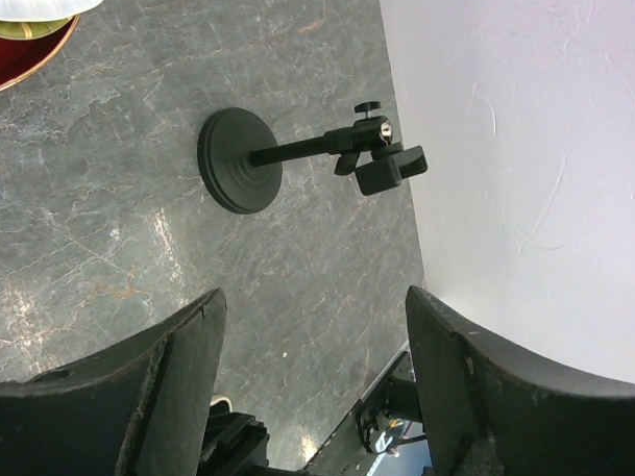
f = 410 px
Question: Give me the depth of the spot at pixel 407,228. [centimeters] Digits only.
Answer: 80.8

Question: Could you check which is nearer to the camera, the spot at pixel 307,220 or the spot at pixel 93,20?
Answer: spot at pixel 93,20

Question: How distant is the spot at pixel 0,126 from the spot at pixel 119,294 (centimeters)? Digits only.
Answer: 14.2

Question: Given 20 centimeters, is the spot at pixel 0,126 nearer the camera than that?
Answer: no

Question: Let me know the depth of the spot at pixel 119,294. [centimeters] Digits only.
Answer: 32.7

